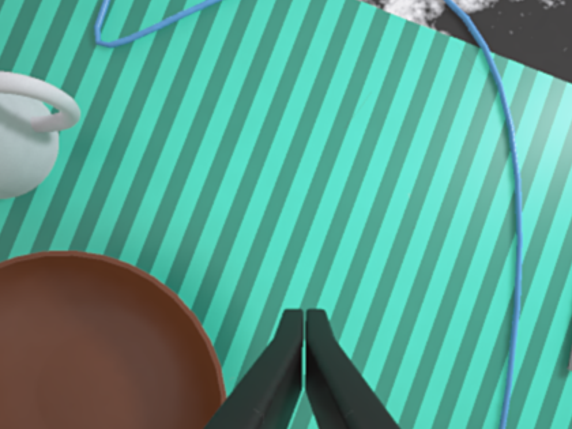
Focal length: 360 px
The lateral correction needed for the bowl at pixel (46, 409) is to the left.
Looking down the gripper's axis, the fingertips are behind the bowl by 8 cm.
